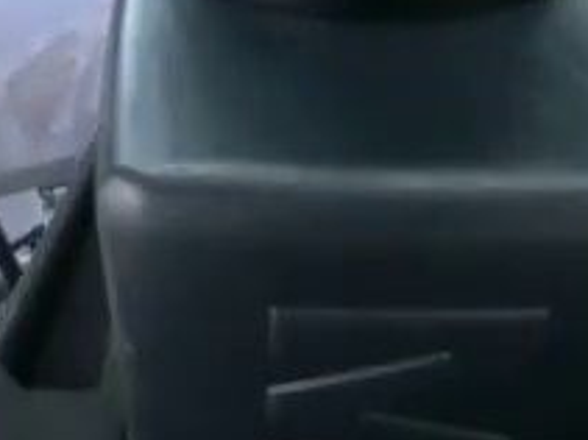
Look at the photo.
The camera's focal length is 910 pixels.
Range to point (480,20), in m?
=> 0.063 metres, roughly.
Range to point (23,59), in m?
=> 0.609 metres, roughly.
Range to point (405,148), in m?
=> 0.056 metres, roughly.
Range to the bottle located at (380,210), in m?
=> 0.054 metres, roughly.
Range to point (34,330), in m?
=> 0.087 metres, roughly.
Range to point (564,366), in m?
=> 0.062 metres, roughly.
